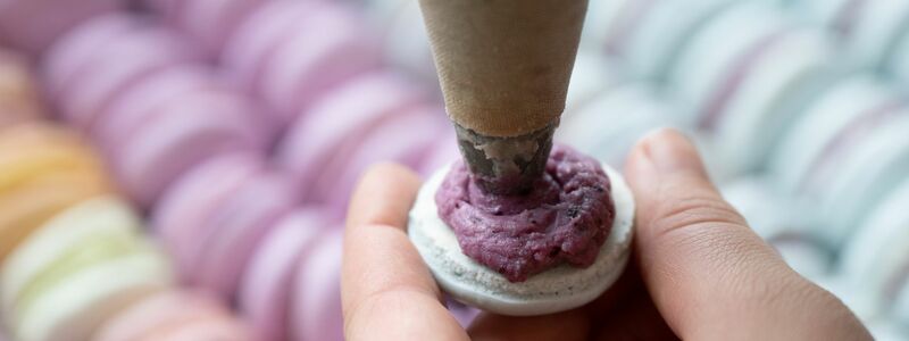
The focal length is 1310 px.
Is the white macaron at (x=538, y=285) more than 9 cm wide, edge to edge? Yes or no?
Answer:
no
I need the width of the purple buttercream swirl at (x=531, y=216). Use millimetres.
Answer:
about 34 mm
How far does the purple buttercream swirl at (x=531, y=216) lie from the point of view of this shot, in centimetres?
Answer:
about 26.3 cm
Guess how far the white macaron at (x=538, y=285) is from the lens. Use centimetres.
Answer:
about 26.1 cm
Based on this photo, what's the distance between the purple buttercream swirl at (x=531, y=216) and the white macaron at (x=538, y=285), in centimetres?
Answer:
about 1.4 cm
